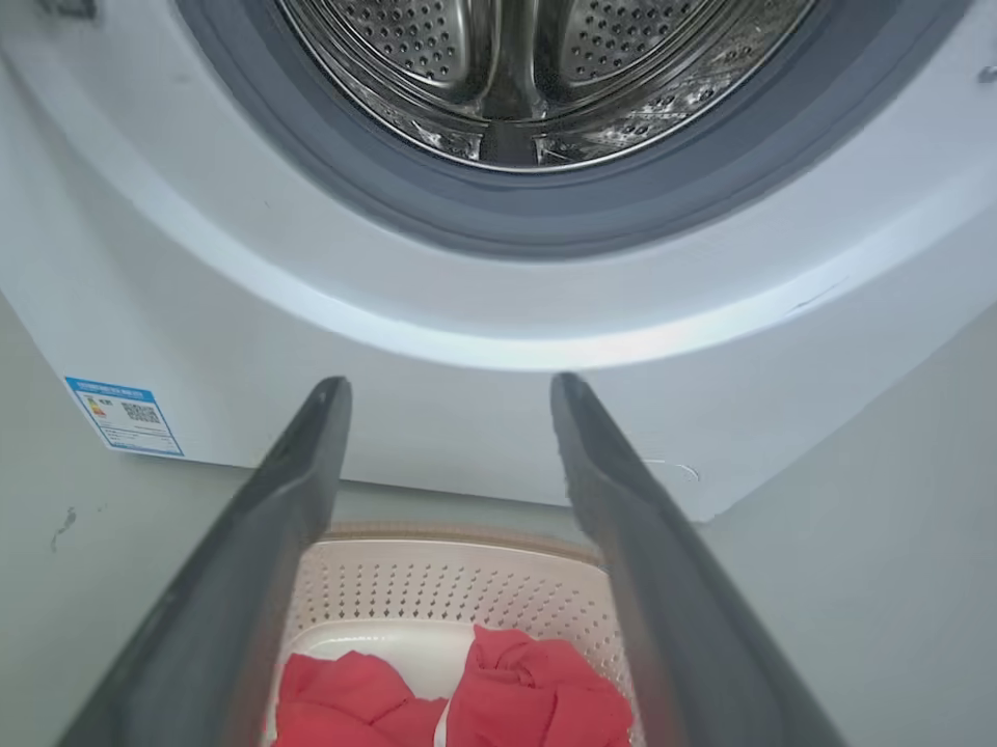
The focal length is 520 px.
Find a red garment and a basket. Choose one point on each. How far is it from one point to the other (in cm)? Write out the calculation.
Red garment: at (532, 701), depth ≈ 35.0 cm
Basket: at (398, 582), depth ≈ 39.6 cm
Gap in the image plane ≈ 11.6 cm
Depth gap = 39.6 - 35.0 = 4.6 cm
Distance = sqrt(gap in the image plane^2 + depth gap^2) = sqrt(11.6^2 + 4.6^2) = 12.5 cm
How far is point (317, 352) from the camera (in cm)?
35.6
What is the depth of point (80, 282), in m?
0.317
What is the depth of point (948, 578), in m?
0.563
